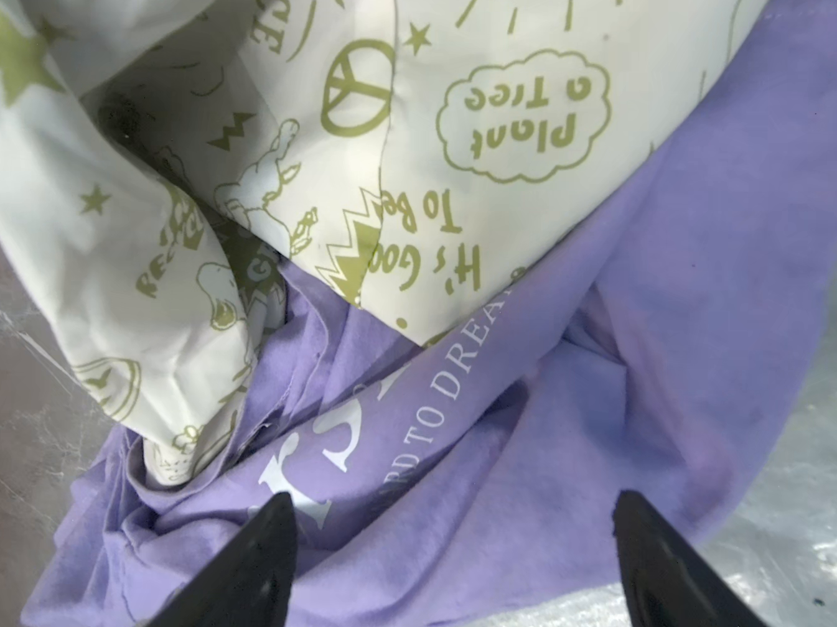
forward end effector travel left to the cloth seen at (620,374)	4.7 cm
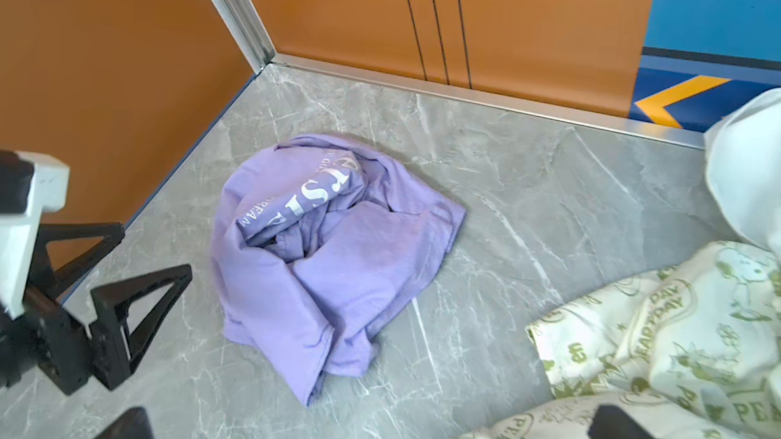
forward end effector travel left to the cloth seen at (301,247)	33.4 cm
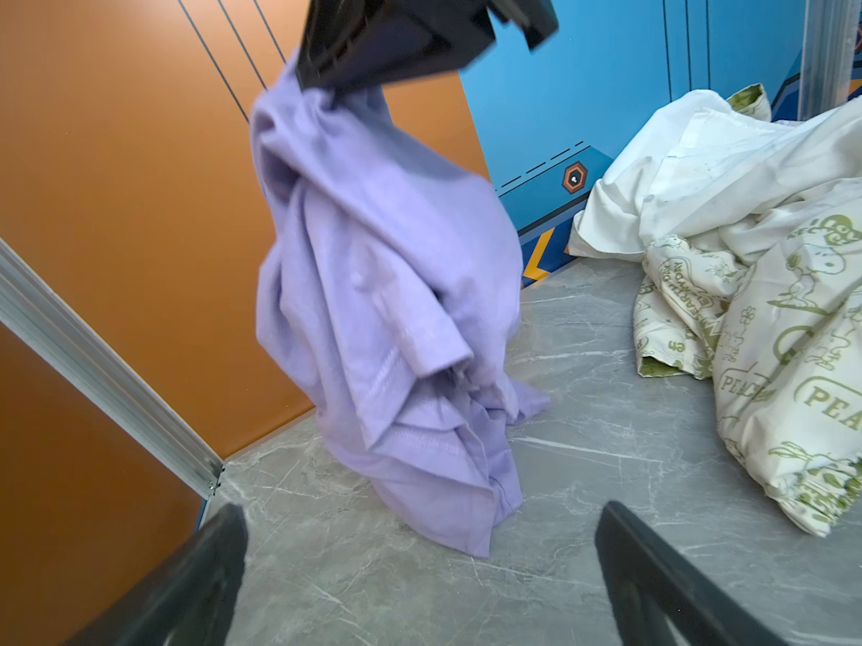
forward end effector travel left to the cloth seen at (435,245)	11.2 cm
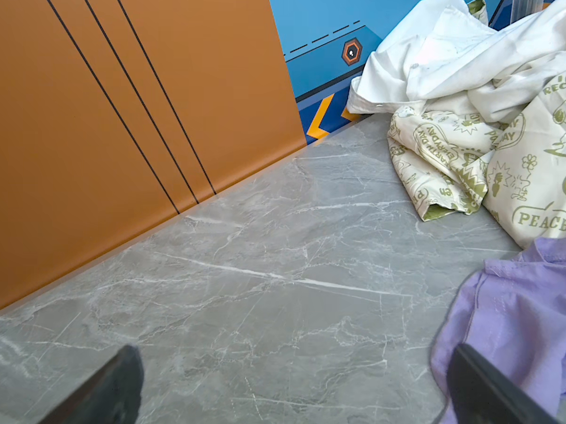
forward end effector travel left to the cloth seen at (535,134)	24.6 cm
